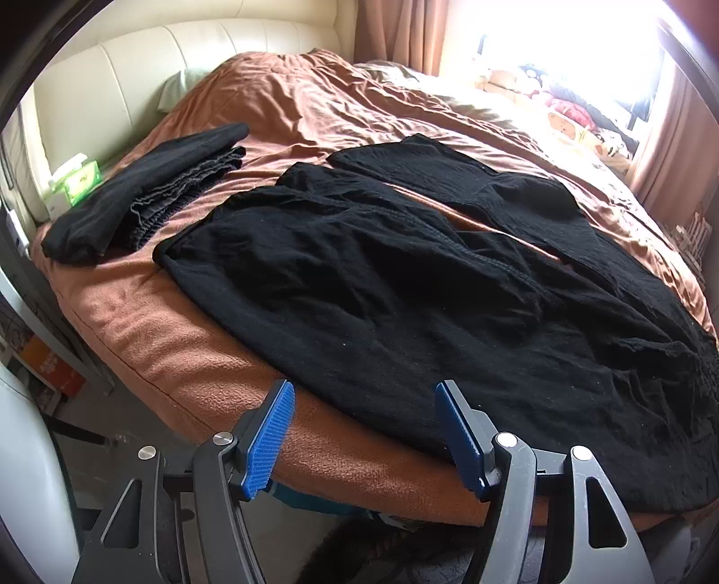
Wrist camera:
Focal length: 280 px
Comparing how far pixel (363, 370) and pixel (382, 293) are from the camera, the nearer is pixel (363, 370).
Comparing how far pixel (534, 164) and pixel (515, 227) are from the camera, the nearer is pixel (515, 227).
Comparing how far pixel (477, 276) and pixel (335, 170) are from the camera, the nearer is pixel (477, 276).
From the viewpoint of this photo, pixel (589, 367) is 6.8 inches away.
